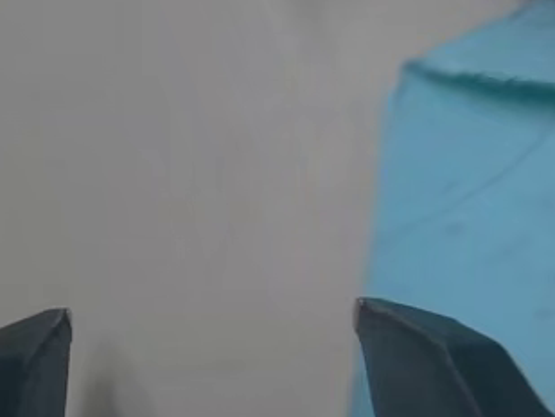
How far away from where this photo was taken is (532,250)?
0.12m

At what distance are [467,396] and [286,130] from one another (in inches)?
3.35

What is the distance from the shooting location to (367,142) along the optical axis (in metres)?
0.14

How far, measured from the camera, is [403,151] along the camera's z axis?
5.24 inches

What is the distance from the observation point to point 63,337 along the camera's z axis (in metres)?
0.09

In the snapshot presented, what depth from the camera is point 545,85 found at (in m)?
0.14

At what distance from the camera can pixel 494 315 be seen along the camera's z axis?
11.5 cm

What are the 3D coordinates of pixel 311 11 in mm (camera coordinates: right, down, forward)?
(7, -44, 166)

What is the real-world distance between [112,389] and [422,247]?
0.06 m

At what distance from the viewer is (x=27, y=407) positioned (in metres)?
0.07

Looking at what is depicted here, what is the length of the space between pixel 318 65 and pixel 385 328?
0.258 ft

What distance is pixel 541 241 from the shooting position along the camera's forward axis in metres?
0.12

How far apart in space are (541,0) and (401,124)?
3.7cm

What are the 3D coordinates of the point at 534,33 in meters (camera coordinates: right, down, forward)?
(0.047, -0.032, 0.141)

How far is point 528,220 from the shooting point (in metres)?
0.12

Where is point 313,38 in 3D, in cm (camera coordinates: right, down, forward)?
(0.7, -3.7, 16.1)

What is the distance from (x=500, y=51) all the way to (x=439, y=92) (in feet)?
0.04
